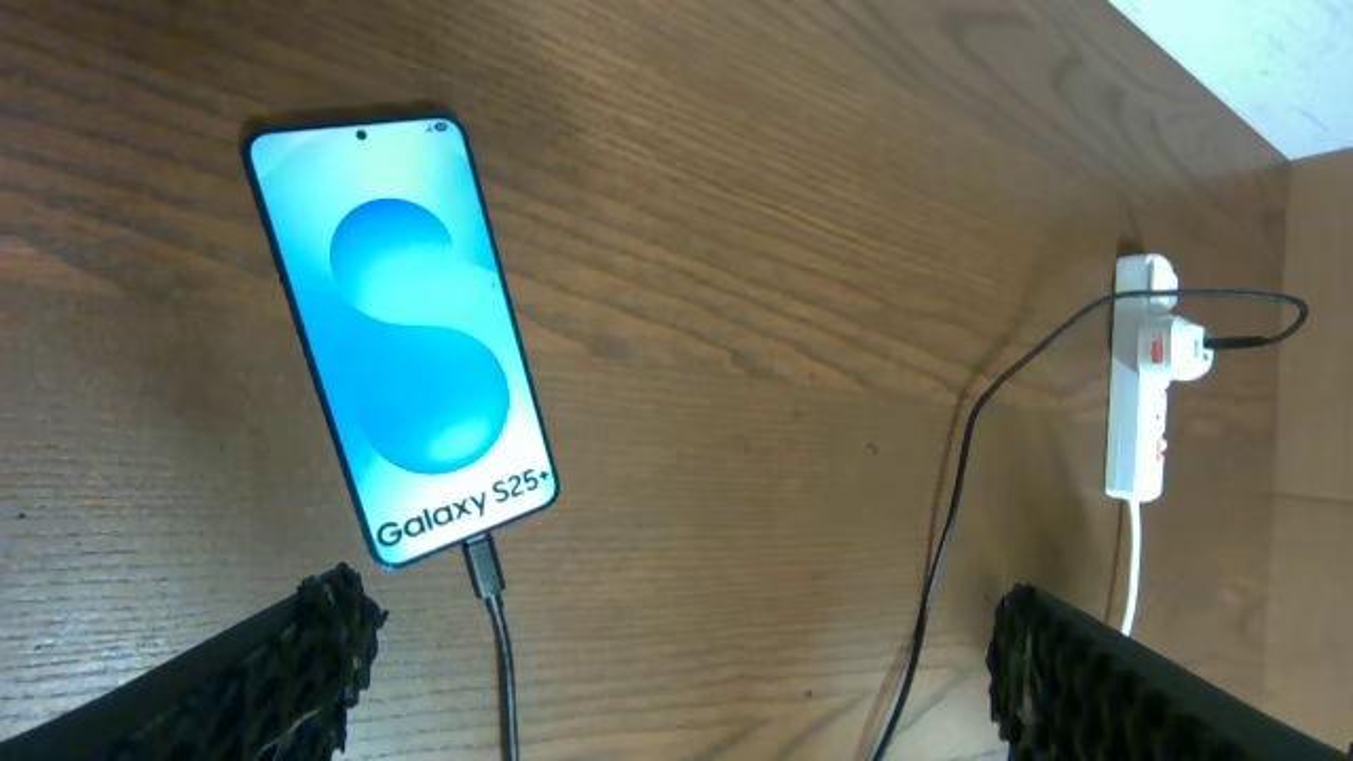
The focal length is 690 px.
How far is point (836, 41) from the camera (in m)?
0.382
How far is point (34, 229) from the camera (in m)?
0.197
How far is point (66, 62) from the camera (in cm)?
20.0
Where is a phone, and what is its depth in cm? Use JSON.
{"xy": [368, 197], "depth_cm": 23.9}
